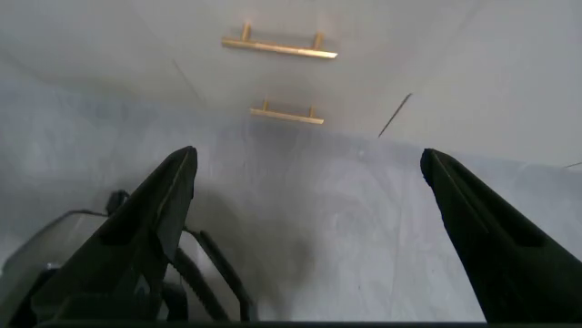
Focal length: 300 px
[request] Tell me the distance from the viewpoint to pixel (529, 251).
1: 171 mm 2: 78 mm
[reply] 2: 78 mm
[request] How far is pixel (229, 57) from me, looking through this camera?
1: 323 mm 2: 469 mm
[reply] 2: 469 mm
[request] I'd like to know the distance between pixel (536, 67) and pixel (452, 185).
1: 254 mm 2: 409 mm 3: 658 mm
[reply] 2: 409 mm
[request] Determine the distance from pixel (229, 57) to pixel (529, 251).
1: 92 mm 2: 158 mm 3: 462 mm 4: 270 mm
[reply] 3: 462 mm
